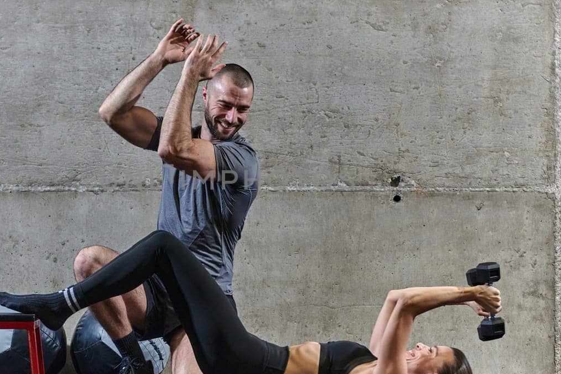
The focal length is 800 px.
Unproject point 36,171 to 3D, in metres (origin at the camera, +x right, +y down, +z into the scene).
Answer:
(-1.25, -0.08, 4.01)

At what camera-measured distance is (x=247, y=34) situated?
409 cm

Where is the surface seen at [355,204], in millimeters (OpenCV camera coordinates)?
(381, 88, 4112)

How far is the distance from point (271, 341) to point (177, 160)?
4.01ft

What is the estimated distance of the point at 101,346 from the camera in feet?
11.1

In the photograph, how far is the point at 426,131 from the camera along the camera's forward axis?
4156 mm

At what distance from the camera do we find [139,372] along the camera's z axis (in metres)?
3.37

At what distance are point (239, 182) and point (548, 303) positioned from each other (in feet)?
5.76

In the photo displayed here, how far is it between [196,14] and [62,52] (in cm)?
72

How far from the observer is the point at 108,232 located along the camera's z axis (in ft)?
13.2

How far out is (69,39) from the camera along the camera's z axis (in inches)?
159

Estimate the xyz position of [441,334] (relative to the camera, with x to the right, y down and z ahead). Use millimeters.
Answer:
(807, 743, 4090)

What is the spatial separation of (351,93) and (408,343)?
51.1 inches

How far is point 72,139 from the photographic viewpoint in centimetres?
403

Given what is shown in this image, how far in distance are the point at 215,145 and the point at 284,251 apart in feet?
2.73

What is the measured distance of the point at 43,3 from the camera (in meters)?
4.04

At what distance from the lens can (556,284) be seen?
163 inches

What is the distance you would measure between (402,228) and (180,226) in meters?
1.23
